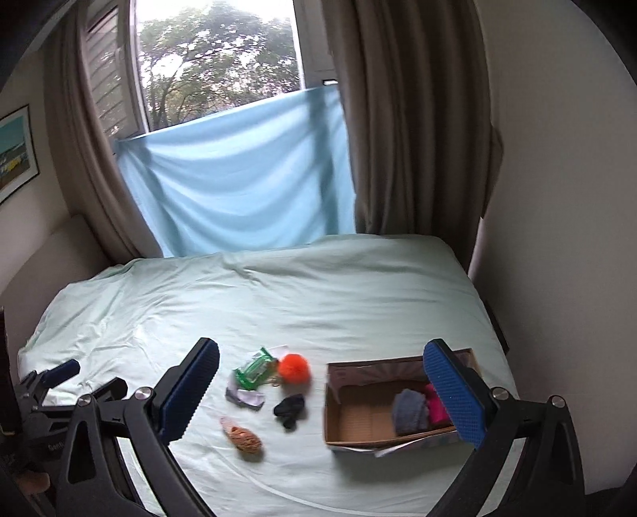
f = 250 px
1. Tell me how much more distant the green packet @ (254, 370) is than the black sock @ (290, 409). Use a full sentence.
In this image, the green packet @ (254, 370) is behind the black sock @ (290, 409) by roughly 75 millimetres.
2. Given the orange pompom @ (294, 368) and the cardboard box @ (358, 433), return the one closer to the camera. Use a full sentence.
Between the cardboard box @ (358, 433) and the orange pompom @ (294, 368), the nearer to the camera turns out to be the cardboard box.
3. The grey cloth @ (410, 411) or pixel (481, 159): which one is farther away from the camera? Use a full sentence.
Of the pair the grey cloth @ (410, 411) and pixel (481, 159), the one farther out is pixel (481, 159).
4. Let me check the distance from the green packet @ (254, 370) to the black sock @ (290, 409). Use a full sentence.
The direct distance between the green packet @ (254, 370) and the black sock @ (290, 409) works out to 134 millimetres.
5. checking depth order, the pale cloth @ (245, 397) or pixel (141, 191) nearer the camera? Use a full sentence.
Of the pale cloth @ (245, 397) and pixel (141, 191), the one in front from the camera's view is the pale cloth @ (245, 397).
